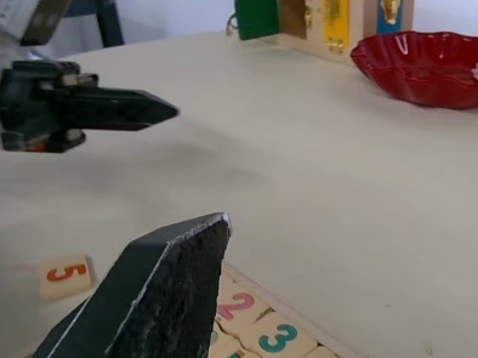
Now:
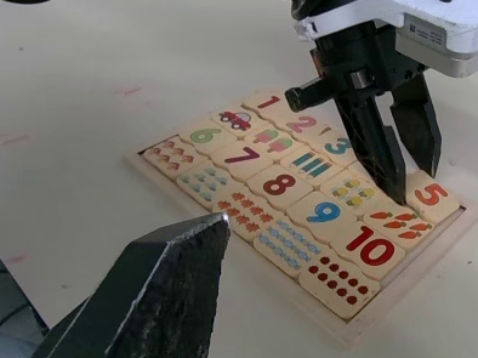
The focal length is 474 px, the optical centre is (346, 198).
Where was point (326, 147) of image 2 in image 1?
[261, 342]
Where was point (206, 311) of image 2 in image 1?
on the gripper
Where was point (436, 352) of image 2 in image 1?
out of view
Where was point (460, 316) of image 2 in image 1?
out of view
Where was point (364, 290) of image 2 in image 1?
out of view
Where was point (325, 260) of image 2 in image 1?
out of view
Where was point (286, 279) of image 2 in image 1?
out of view
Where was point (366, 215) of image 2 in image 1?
out of view
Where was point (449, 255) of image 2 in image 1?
out of view
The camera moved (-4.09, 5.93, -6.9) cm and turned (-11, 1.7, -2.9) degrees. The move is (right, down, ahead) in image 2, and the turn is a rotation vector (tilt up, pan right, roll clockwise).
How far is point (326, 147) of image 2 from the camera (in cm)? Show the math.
In image 1: (261, 342)
Lens distortion: small
Corrected for the turn = (261, 342) rotated by (11, -1.7, 2.9) degrees = (245, 243)
Shift in y = 243 − 147 = 96 px
Pixels from centre = 243 − 198 = 45 px
Depth = (focal length × move down − pixels from centre × move ahead) / shift = (474 × 5.93 − 45 × (-6.9)) / 96 = (2810.82 − (-310.5)) / 96 = 3121.32 / 96 = 32.5 cm
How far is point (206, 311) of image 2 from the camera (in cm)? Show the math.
In image 1: it moves with the camera, so can't triangulate
Estimated depth ≈ 8.8 cm
